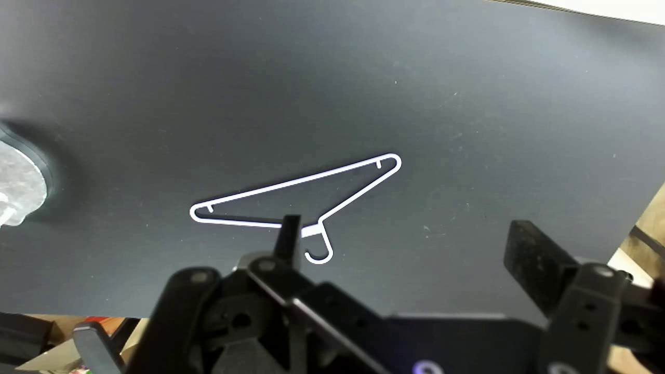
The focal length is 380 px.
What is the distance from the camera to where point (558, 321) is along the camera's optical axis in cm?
8.7

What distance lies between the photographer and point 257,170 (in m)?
0.646

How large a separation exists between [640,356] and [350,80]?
1.679ft

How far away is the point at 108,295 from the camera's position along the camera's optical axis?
0.785m

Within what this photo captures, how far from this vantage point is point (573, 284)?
102 mm

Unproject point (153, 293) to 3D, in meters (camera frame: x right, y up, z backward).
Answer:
(-0.374, -0.217, -0.789)

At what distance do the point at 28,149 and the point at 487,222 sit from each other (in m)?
0.797

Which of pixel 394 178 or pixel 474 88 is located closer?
pixel 474 88

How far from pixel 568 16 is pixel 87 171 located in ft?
2.548

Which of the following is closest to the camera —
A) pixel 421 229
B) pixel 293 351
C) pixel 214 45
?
pixel 293 351

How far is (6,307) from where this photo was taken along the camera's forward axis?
30.86 inches

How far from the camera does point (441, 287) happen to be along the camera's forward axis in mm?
834

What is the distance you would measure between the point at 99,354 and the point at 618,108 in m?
1.312

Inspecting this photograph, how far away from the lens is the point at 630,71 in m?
0.596

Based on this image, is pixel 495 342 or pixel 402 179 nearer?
pixel 495 342

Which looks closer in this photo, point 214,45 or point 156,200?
point 214,45

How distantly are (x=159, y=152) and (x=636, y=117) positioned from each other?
0.793 m

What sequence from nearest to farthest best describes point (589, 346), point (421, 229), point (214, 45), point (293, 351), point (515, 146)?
point (589, 346) → point (293, 351) → point (214, 45) → point (515, 146) → point (421, 229)

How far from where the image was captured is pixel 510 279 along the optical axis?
32.81 inches

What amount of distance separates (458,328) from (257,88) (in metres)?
0.534

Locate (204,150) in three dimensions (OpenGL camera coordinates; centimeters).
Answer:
(-21.1, 6.3, -62.2)

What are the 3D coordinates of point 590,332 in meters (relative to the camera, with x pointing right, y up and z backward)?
(0.056, -0.031, -0.083)

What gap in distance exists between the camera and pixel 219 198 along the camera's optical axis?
2.206 feet
